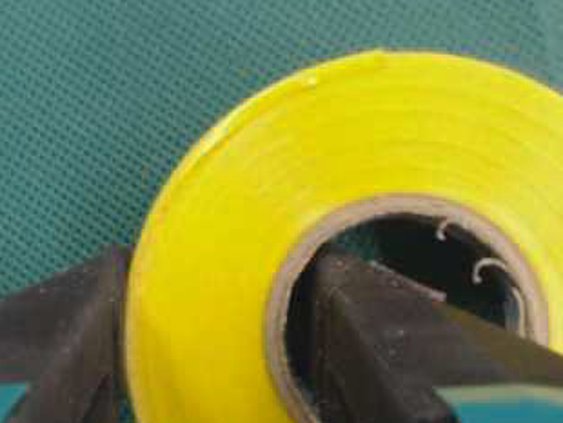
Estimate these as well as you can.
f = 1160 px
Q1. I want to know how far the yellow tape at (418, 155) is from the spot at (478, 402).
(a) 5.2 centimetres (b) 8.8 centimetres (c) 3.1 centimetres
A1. a

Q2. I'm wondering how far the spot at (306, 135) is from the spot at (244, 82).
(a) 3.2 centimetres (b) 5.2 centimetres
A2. a

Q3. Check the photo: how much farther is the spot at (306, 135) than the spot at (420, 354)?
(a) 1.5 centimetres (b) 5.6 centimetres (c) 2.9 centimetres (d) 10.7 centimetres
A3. c

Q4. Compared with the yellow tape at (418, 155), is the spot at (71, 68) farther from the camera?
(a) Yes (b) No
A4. a

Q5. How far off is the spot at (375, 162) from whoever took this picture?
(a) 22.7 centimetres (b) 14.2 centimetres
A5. b

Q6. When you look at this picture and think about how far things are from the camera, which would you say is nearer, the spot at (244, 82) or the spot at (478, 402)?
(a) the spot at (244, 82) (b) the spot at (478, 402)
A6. b

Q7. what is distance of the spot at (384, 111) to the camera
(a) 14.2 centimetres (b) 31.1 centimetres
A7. a

